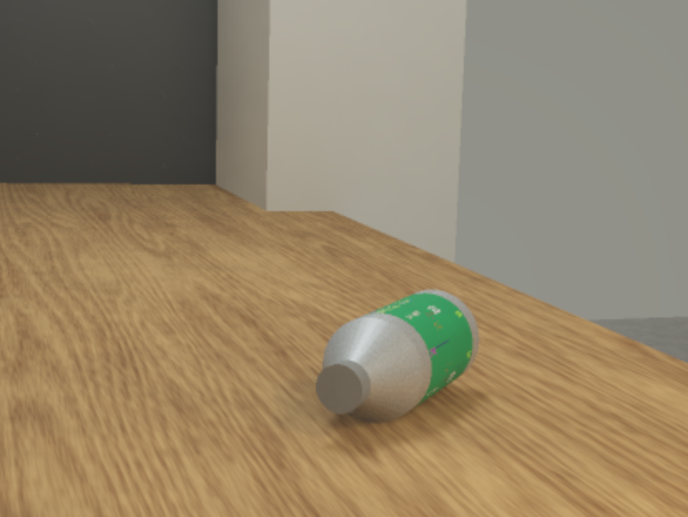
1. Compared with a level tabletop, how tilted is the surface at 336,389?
About 90 degrees.
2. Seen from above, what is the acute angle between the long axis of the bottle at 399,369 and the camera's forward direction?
About 23 degrees.
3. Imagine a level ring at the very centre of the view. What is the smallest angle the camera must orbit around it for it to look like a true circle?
About 81 degrees.
